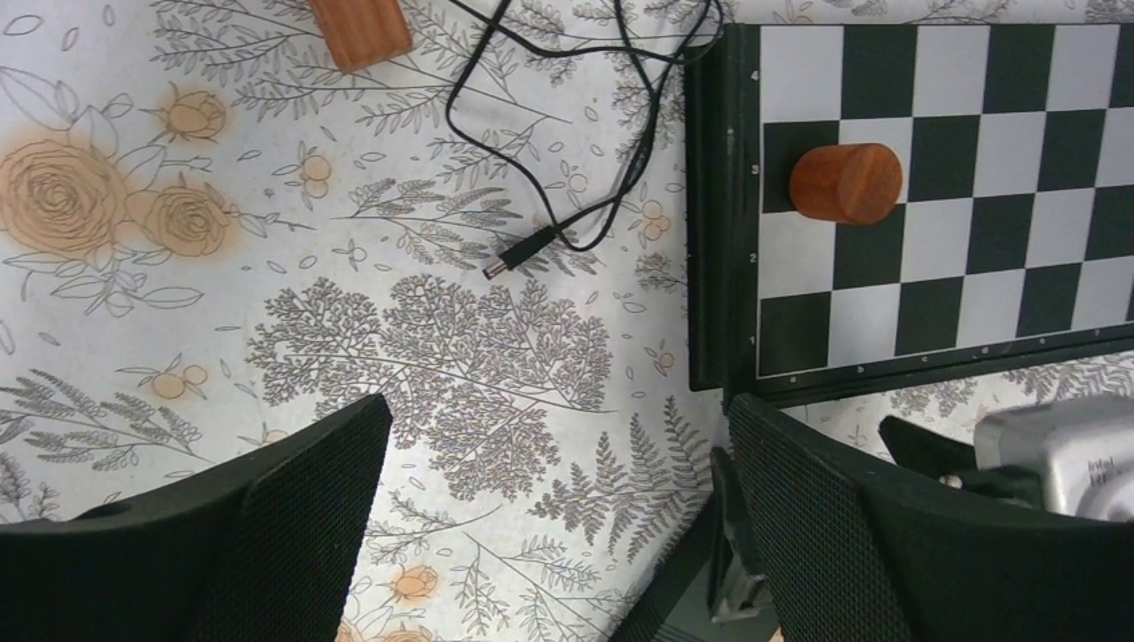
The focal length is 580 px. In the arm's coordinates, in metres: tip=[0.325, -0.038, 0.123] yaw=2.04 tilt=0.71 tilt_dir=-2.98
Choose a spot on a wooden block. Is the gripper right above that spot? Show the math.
Wooden block: at (359, 28)
Spot straight below the gripper: (501, 319)
Error right in the picture: about -0.052 m
Error up in the picture: about 0.112 m
Picture right, in the arm's axes = (cos(yaw), sin(yaw)) = (cos(2.04), sin(2.04)) = (-0.452, 0.892)
Picture up, in the arm's axes = (-sin(yaw), cos(yaw)) = (-0.892, -0.452)
Move = error right * picture right + error up * picture up = -0.052 * (-0.452, 0.892) + 0.112 * (-0.892, -0.452) = (-0.076, -0.097) m
Target = tip + move = (0.325, -0.038) + (-0.076, -0.097) = (0.249, -0.135) m
Distance to move = sqrt((-0.076)^2 + (-0.097)^2) = 0.123 m
Lined up (within 0.02 m)? 0.123 >= 0.02, so no
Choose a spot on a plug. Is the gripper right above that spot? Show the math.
Plug: at (503, 264)
Spot straight below the gripper: (501, 319)
Error right in the picture: about 0.001 m
Error up in the picture: about 0.024 m
Picture right, in the arm's axes = (cos(yaw), sin(yaw)) = (cos(2.04), sin(2.04)) = (-0.452, 0.892)
Picture up, in the arm's axes = (-sin(yaw), cos(yaw)) = (-0.892, -0.452)
Move = error right * picture right + error up * picture up = 0.001 * (-0.452, 0.892) + 0.024 * (-0.892, -0.452) = (-0.022, -0.010) m
Target = tip + move = (0.325, -0.038) + (-0.022, -0.010) = (0.303, -0.048) m
Distance to move = sqrt((-0.022)^2 + (-0.010)^2) = 0.024 m
Lined up (within 0.02 m)? 0.024 >= 0.02, so no
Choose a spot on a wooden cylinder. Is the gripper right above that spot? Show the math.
Wooden cylinder: at (844, 183)
Spot straight below the gripper: (501, 319)
Error right in the picture: about 0.115 m
Error up in the picture: about 0.057 m
Picture right, in the arm's axes = (cos(yaw), sin(yaw)) = (cos(2.04), sin(2.04)) = (-0.452, 0.892)
Picture up, in the arm's axes = (-sin(yaw), cos(yaw)) = (-0.892, -0.452)
Move = error right * picture right + error up * picture up = 0.115 * (-0.452, 0.892) + 0.057 * (-0.892, -0.452) = (-0.103, 0.077) m
Target = tip + move = (0.325, -0.038) + (-0.103, 0.077) = (0.222, 0.039) m
Distance to move = sqrt((-0.103)^2 + 0.077^2) = 0.129 m
Lined up (within 0.02 m)? 0.129 >= 0.02, so no
